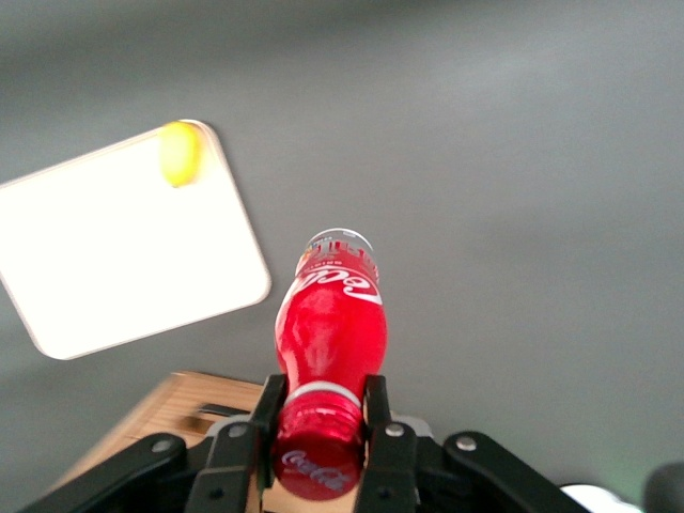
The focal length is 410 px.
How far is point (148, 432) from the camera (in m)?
0.502
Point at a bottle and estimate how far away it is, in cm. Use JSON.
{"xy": [328, 332], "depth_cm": 17.3}
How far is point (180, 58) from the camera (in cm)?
52.4
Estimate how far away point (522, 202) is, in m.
0.546
